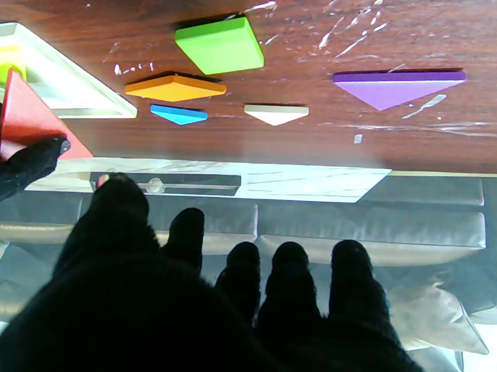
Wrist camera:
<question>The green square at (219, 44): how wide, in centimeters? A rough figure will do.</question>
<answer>5 centimeters</answer>
